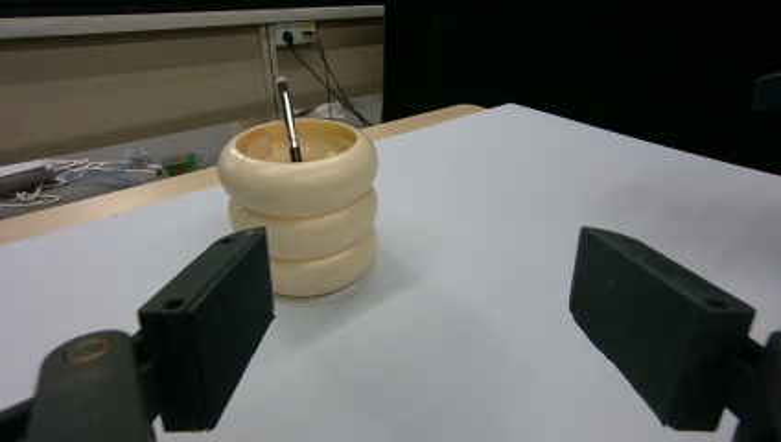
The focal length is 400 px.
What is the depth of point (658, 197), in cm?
40.9
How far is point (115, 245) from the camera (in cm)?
32.3
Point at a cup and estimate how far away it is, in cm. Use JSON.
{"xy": [308, 197], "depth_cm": 22.7}
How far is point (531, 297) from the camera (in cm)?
28.0
